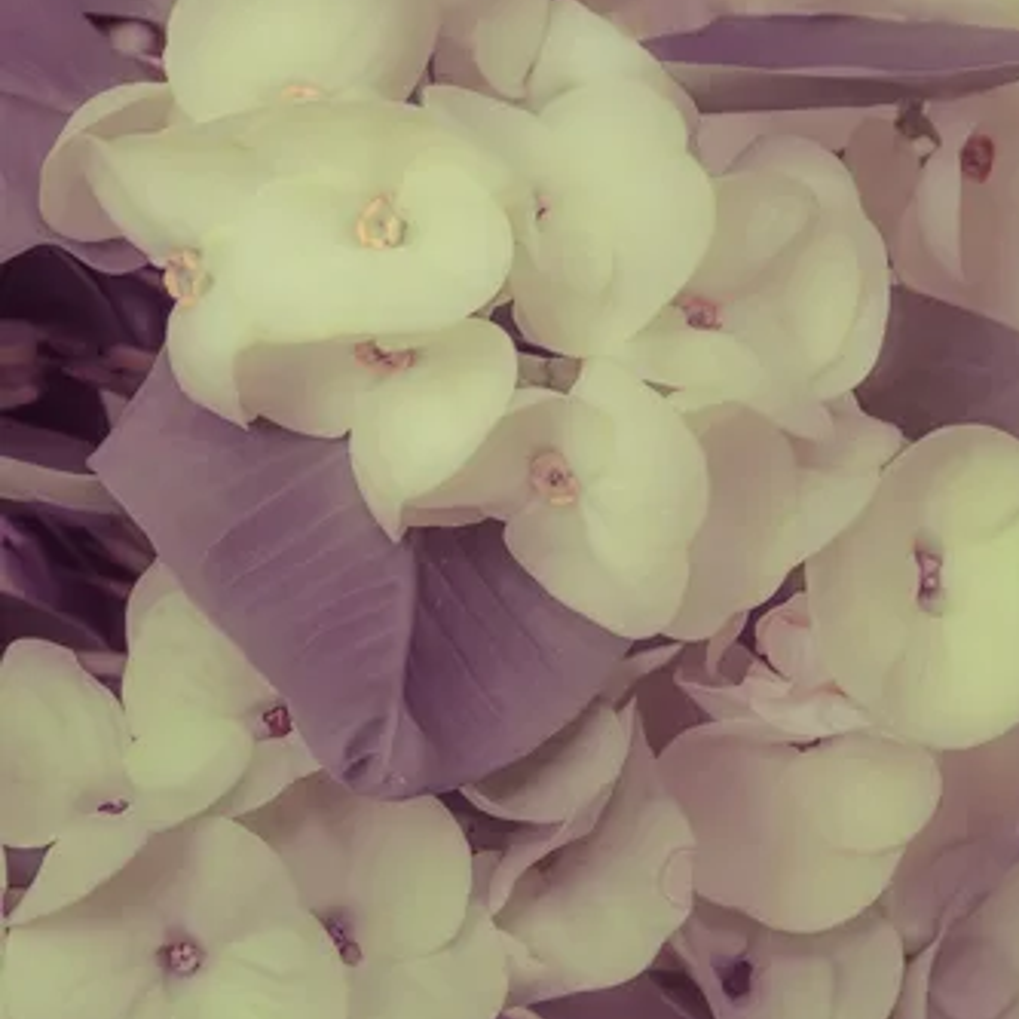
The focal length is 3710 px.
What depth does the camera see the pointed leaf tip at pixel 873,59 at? ~32.5 cm
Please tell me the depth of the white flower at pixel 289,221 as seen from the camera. ~29.6 cm
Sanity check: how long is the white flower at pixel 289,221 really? ~3.8 cm
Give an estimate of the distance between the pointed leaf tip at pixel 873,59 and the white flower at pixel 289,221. ~5.7 cm
